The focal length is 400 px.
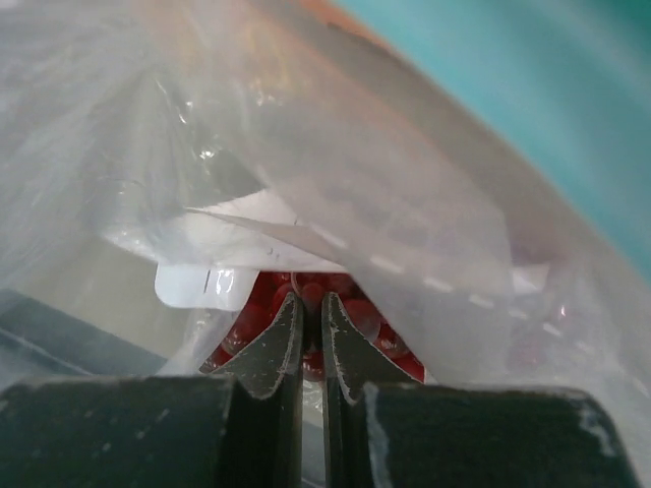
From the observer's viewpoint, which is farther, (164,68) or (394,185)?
(164,68)

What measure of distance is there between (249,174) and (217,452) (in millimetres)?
236

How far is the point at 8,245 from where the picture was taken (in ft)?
0.948

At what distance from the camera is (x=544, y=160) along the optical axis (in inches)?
8.33

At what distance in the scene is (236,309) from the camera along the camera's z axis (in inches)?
6.01

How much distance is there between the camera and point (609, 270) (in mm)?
207

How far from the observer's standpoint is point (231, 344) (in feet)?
0.497

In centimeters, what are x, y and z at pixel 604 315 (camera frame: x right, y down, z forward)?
(14.9, 3.6, 20.9)

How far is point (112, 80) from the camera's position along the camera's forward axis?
0.921 ft

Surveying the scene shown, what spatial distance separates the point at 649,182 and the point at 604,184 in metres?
0.019

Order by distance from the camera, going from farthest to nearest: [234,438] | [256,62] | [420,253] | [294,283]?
[256,62] > [420,253] > [294,283] > [234,438]

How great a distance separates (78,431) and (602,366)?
0.246 m

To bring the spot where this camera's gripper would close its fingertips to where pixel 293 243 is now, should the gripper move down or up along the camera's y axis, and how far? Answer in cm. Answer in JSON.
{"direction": "up", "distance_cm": 2.2}

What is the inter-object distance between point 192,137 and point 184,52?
60mm

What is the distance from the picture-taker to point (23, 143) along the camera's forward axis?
0.283m

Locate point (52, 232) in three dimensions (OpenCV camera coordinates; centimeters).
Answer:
(-20.1, -1.1, 29.0)

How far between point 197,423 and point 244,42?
0.892 ft

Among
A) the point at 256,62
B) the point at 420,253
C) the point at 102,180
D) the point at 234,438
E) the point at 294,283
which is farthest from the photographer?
the point at 102,180

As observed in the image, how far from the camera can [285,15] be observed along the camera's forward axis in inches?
9.88

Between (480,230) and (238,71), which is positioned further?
(238,71)

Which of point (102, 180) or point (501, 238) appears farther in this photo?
point (102, 180)

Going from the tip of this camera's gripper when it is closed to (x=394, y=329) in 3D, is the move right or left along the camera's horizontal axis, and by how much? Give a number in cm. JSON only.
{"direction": "right", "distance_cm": 3.1}

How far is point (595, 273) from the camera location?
0.210 m

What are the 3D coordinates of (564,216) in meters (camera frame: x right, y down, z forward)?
(0.128, -0.017, 0.212)

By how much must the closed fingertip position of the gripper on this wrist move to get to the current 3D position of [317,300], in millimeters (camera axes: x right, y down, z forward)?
(1, -2, -11)

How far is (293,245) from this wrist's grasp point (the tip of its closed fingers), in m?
0.024

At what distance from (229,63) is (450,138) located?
14.9 centimetres
